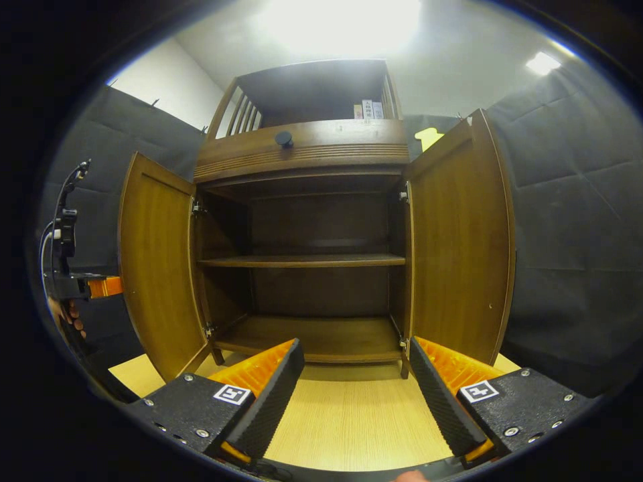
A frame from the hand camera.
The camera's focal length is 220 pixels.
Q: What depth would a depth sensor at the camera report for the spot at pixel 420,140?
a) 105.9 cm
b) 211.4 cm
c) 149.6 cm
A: a) 105.9 cm
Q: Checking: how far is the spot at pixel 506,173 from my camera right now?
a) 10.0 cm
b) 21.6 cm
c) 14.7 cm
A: c) 14.7 cm
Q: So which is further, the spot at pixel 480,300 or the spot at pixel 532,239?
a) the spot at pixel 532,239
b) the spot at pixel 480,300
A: a) the spot at pixel 532,239
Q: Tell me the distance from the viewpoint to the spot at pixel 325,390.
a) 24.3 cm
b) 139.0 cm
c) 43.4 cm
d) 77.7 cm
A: c) 43.4 cm
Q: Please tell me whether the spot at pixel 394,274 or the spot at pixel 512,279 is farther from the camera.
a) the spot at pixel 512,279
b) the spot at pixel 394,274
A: b) the spot at pixel 394,274
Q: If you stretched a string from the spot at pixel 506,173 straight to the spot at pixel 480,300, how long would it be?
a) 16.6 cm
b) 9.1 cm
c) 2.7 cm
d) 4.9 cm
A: a) 16.6 cm
